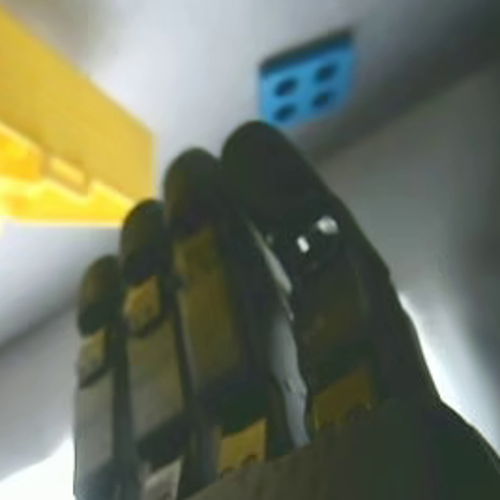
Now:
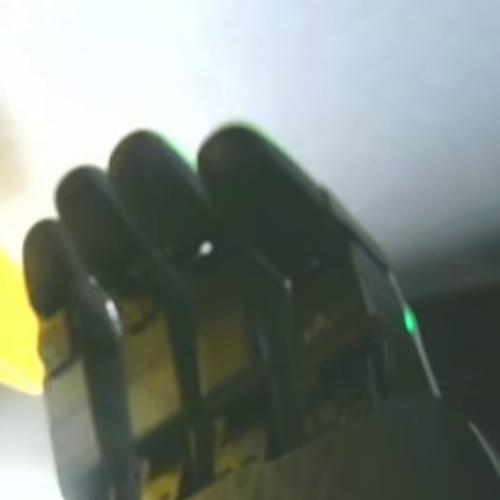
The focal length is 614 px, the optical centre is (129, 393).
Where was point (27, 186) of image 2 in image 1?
[86, 14]
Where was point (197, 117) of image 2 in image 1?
out of view
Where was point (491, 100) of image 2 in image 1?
out of view
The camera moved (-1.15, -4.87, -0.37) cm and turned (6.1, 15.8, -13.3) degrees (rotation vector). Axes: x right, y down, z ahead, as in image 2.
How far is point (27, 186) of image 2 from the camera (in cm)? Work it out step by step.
Match in image 1: (86, 14)
Lens distortion: small
With the camera's turn undone = (86, 14) rotated by (-6.1, -15.8, 13.3) degrees = (-1, 68)
Disparity in y = 68 − 186 = -118 px
Pixels from centre = 68 − 393 = -325 px
Depth = (focal length × move down − pixels from centre × move ahead) ÷ disparity = (614 × (-4.87) − (-325) × (-0.37)) ÷ (-118) = (-2990.18 − 120.25) ÷ (-118) = -3110.43 ÷ (-118) = 26.4 cm
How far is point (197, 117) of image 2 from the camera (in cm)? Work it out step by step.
Match in image 1: out of view, so can't triangulate
Depth ≈ 23.4 cm
